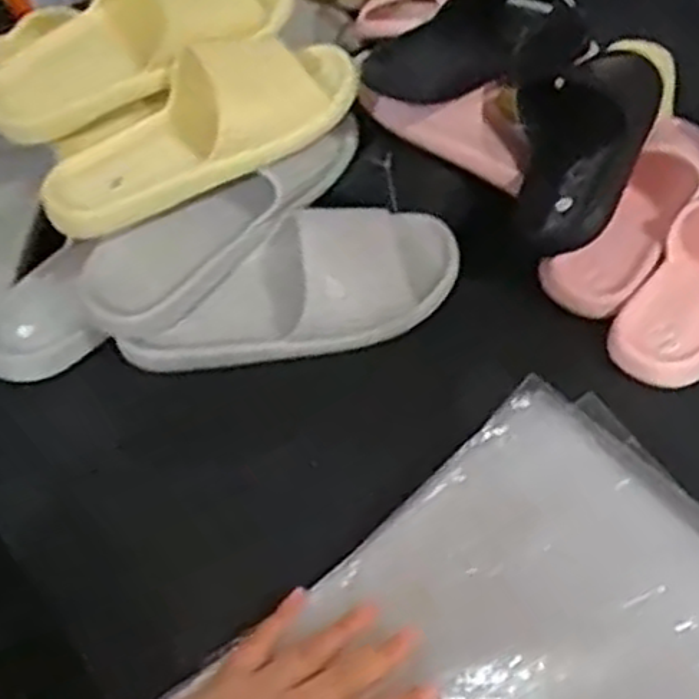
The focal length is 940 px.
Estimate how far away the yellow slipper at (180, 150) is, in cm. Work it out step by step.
Edges: (40, 195), (349, 55)
Actual size across the view ≈ 25.7 cm
Size in the image = √((349 - 40)² + (195 - 55)²) = 339 px
Depth = focal length · actual size / size in the image = 940 · 25.7 / 339 = 71.3 cm
